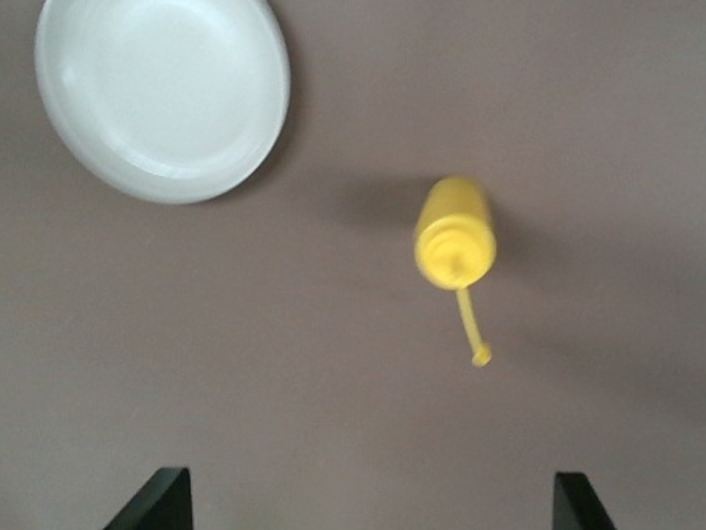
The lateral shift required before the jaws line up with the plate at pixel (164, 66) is 19.3 centimetres left.
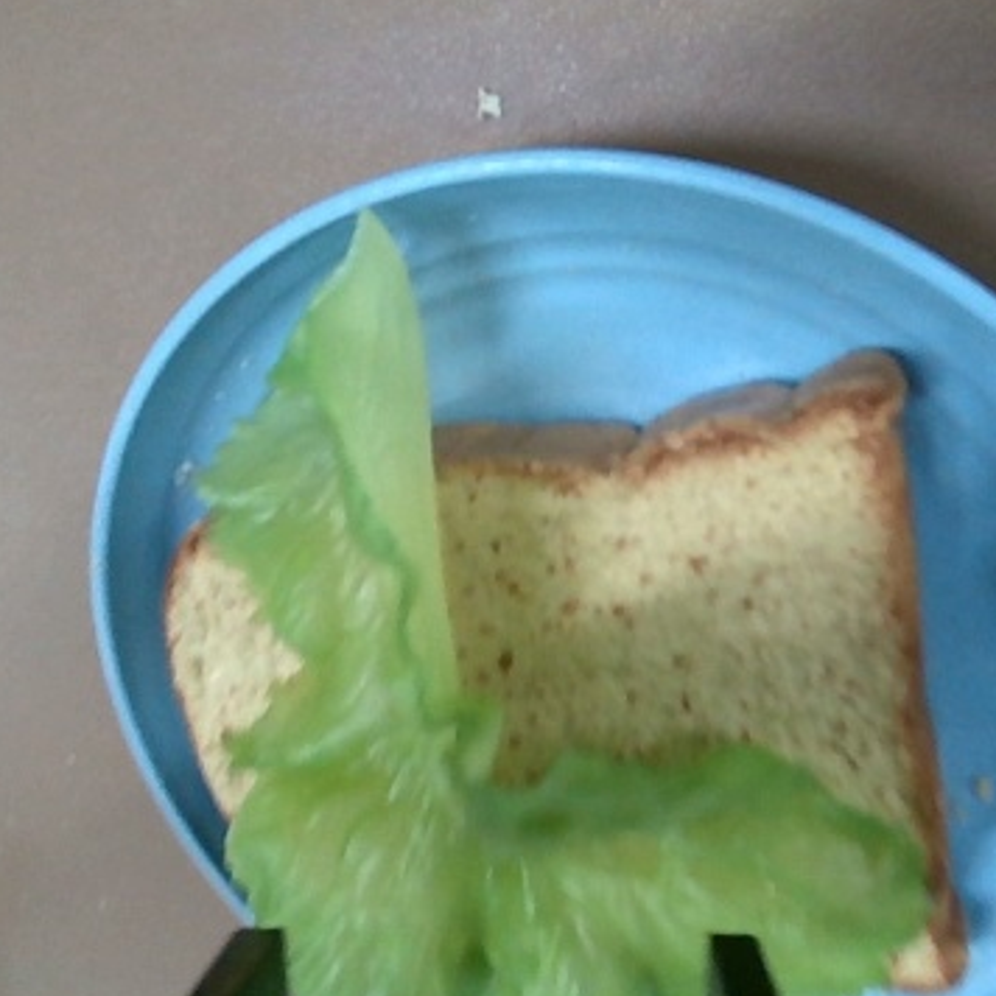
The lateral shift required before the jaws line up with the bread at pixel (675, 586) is 2.7 centimetres right.
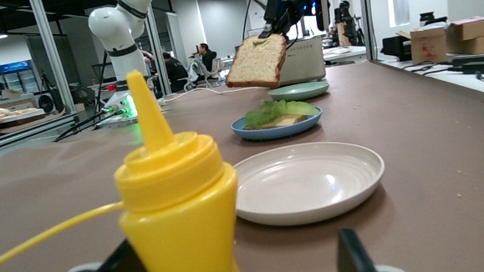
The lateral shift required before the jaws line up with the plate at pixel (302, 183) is 5.4 centimetres right.
